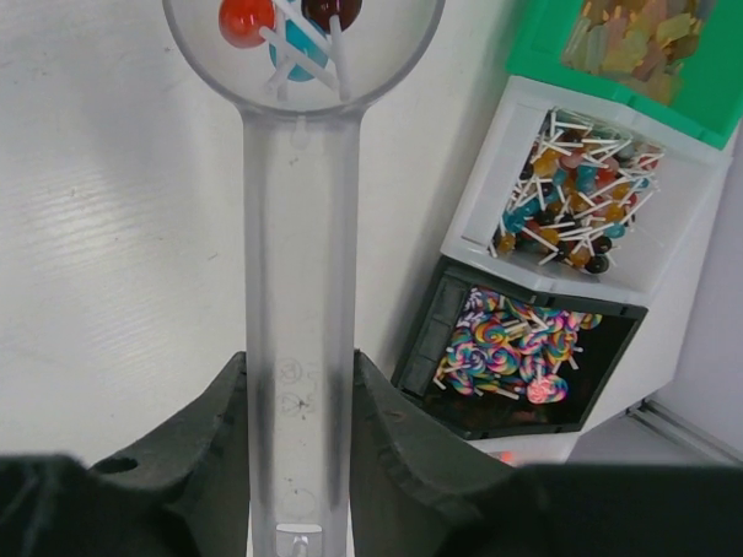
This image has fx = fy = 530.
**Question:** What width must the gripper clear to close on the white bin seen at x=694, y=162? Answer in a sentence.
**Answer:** I'd estimate 11.9 cm.

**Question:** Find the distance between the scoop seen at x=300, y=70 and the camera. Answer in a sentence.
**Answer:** It's 10.2 cm away.

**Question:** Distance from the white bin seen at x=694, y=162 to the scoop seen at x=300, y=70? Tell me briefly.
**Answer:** Approximately 39.9 cm.

